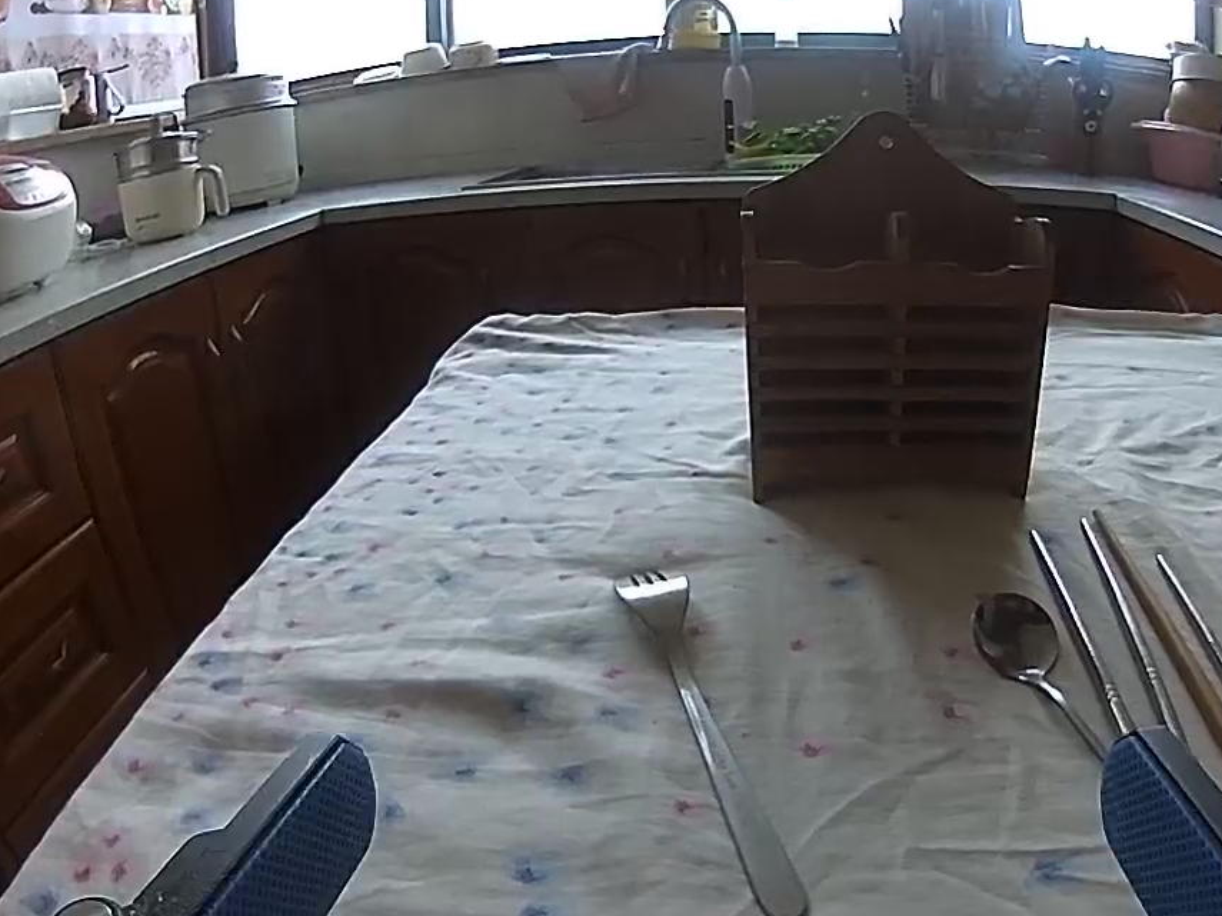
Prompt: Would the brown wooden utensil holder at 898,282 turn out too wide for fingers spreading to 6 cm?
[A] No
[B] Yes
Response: B

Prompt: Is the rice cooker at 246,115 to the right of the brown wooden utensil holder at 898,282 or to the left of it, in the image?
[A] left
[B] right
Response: A

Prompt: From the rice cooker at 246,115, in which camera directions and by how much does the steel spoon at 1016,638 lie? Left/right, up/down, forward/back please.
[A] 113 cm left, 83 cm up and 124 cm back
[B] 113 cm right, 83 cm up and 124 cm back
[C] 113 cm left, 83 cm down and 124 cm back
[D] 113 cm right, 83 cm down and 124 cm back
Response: D

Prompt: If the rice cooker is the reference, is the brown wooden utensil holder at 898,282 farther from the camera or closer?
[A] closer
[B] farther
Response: A

